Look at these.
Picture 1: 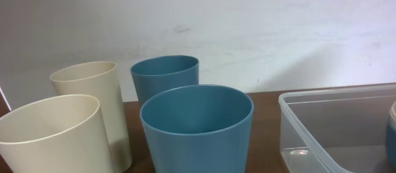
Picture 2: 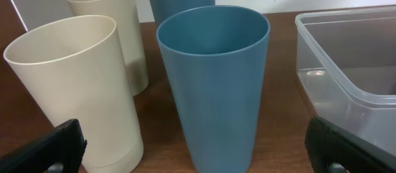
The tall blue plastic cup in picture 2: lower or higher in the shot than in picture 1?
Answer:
higher
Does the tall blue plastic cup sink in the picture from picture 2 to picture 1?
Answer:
yes
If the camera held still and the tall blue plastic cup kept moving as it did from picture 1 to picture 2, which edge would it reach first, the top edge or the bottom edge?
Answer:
the top edge
